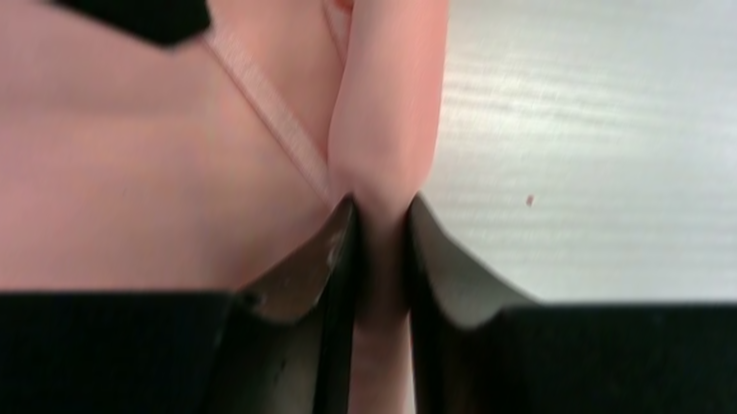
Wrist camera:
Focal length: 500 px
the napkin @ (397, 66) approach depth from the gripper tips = 0.03m
